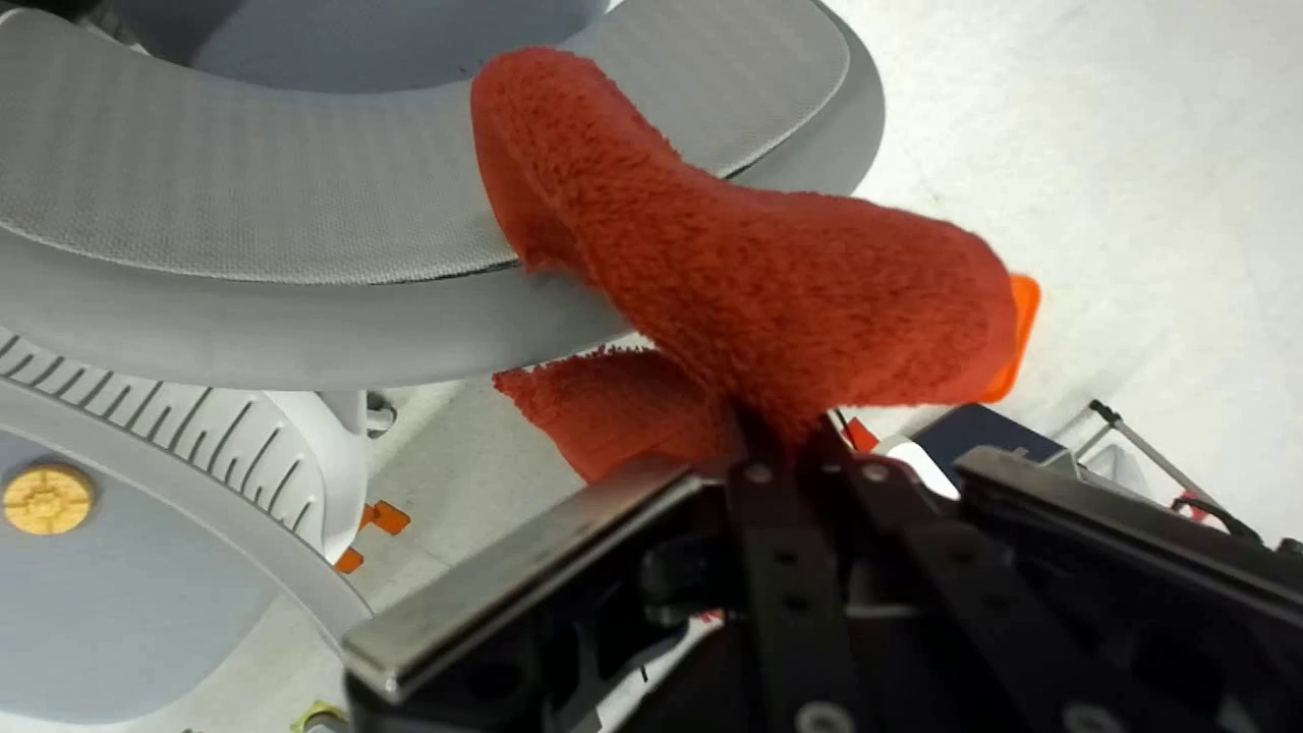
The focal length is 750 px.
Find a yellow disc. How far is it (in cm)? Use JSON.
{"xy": [47, 495], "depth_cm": 74.9}
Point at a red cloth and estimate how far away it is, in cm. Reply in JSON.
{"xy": [820, 301], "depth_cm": 15.8}
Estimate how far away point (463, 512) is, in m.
1.382
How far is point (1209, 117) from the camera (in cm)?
159.0
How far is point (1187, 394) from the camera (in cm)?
184.4
